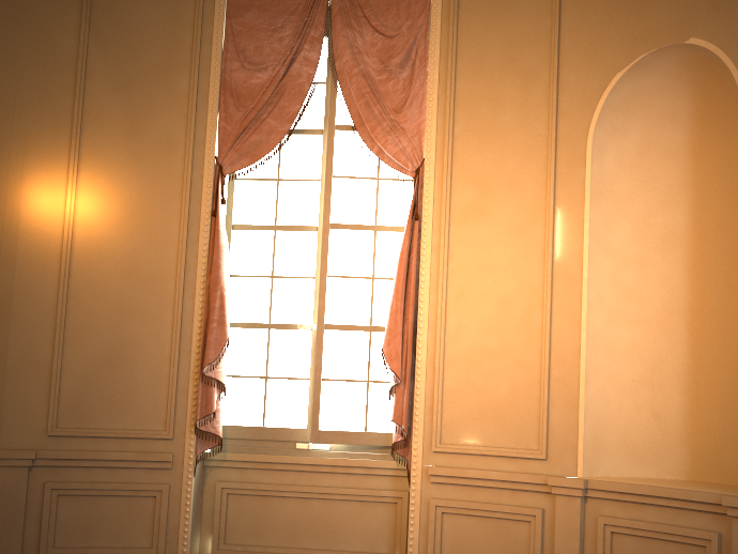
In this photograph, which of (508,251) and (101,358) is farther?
(101,358)

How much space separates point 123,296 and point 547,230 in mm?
2547

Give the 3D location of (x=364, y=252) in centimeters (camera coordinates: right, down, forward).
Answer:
(-3, -15, 587)

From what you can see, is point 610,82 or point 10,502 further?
point 10,502

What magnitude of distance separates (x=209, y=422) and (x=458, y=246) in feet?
5.96

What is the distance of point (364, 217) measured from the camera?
5.89 meters

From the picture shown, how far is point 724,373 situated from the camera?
4822 mm

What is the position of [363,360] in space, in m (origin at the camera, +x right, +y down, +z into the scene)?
(-0.03, 0.51, 5.79)

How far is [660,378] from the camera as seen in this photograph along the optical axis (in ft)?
16.5

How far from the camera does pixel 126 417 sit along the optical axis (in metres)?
5.74

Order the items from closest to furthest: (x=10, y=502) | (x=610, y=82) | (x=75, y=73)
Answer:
(x=610, y=82), (x=10, y=502), (x=75, y=73)

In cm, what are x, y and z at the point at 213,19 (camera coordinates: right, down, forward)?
(-96, -160, 605)

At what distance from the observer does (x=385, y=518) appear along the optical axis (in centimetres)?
570

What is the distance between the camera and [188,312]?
583 centimetres

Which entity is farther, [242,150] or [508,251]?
[242,150]

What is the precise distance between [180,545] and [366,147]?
103 inches

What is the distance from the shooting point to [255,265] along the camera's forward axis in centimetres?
608

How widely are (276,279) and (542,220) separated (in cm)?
178

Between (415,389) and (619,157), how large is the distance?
5.76 feet

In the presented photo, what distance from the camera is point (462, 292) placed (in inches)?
214

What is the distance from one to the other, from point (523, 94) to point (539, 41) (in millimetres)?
317

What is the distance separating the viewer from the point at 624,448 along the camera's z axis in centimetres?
501

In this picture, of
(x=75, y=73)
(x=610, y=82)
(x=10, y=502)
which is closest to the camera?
(x=610, y=82)
